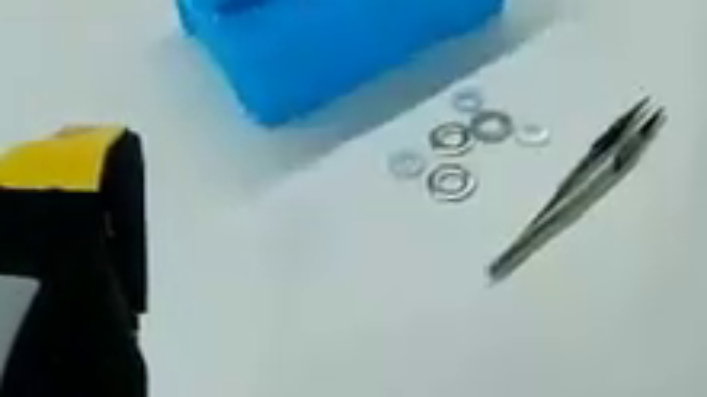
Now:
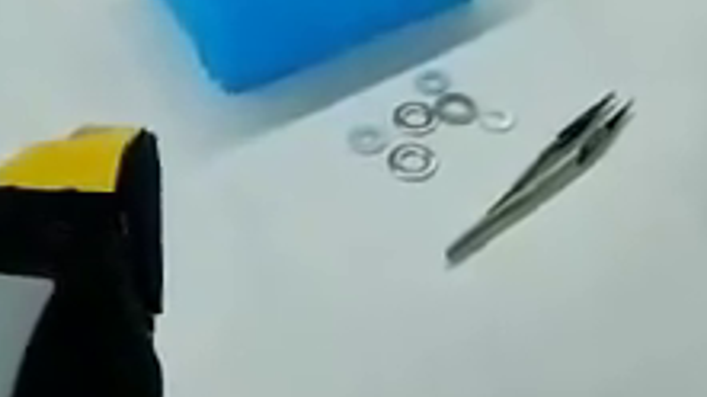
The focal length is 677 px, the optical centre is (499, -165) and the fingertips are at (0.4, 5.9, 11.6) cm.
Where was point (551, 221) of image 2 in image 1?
[589, 232]
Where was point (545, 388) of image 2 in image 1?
[586, 396]
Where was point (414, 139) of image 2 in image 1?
[451, 160]
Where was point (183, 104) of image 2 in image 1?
[221, 141]
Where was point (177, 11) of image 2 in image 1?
[211, 50]
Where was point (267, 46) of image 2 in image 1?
[300, 78]
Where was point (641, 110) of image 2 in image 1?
[672, 113]
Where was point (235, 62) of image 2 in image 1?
[270, 96]
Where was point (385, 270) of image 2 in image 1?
[425, 290]
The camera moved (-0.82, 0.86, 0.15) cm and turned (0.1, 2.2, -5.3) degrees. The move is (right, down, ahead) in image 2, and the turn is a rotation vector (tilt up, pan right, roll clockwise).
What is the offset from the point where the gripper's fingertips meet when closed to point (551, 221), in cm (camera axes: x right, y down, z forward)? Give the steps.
Same point in image 1: (589, 232)
Lens distortion: large, but it has little effect on this depth
Without the rotation = (589, 232) rotated by (-0.1, -2.2, 5.3) degrees = (526, 238)
Shift in x = 526 − 551 = -25 px
Pixels from centre = 526 − 499 = 27 px
Depth = (focal length × move right − pixels from centre × move ahead) / shift = (677 × (-0.82) − 27 × 0.15) / (-25) = (-555.14 − 4.05) / (-25) = -559.19 / (-25) = 22.4 cm
Right of the camera ≈ 1.9 cm
Down from the camera ≈ 14.5 cm
Offset = (right, down, depth) − fingertips = (1.9, 14.5, 22.4) − (0.4, 5.9, 11.6) = (1.5, 8.6, 10.8) cm
Would closing now pinch that exact spot? no
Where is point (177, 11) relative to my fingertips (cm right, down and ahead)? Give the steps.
Same point in image 1: (211, 50)
Lens distortion: too large to triangulate
Depth by eye ≈ 29.5 cm
Right of the camera ≈ -15.7 cm
Down from the camera ≈ 8.6 cm
Offset = (right, down, depth) − fingertips = (-15.7, 8.6, 29.5) − (0.4, 5.9, 11.6) = (-16.1, 2.7, 17.9) cm
Would closing now pinch that exact spot? no
